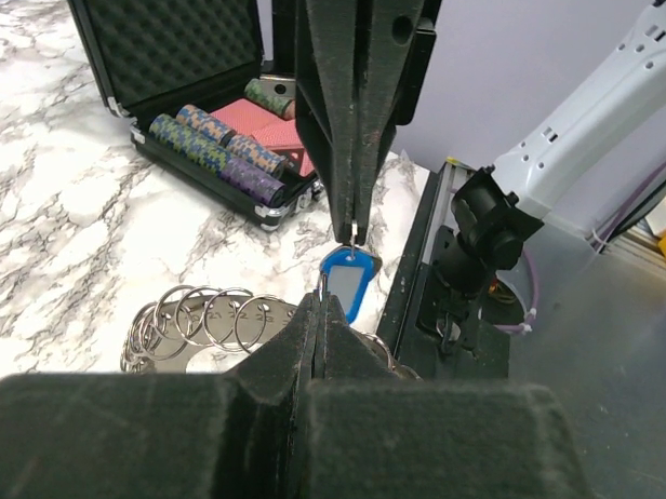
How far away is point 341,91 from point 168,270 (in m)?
0.31

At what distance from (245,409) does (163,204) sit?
46.6 cm

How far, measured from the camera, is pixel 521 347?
49.5 centimetres

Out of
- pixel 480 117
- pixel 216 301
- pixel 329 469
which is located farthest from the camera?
pixel 480 117

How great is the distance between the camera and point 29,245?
1.248 feet

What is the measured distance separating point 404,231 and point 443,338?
0.577ft

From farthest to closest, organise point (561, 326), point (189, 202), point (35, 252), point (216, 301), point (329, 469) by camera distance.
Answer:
point (561, 326) > point (189, 202) > point (35, 252) > point (216, 301) > point (329, 469)

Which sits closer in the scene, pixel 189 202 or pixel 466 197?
pixel 466 197

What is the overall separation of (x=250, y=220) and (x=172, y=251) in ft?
0.32

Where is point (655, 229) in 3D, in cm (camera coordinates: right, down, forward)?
(64.6, -4.0, 82.7)

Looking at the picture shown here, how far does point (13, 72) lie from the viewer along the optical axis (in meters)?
0.54

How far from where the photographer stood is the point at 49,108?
1.688 feet

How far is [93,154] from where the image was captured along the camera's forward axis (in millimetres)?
485

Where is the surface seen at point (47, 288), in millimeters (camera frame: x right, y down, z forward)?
(-241, 33, 358)

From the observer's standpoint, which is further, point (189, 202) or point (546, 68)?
point (546, 68)

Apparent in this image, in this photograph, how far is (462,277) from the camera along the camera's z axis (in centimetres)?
49.5

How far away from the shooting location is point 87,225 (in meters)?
0.41

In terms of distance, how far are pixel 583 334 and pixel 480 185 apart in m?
0.27

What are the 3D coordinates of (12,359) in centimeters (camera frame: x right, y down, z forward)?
(-23.7, 8.1, 31.3)

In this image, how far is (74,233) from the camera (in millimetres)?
404

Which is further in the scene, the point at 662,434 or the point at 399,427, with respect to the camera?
the point at 662,434

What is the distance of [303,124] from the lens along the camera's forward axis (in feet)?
0.68
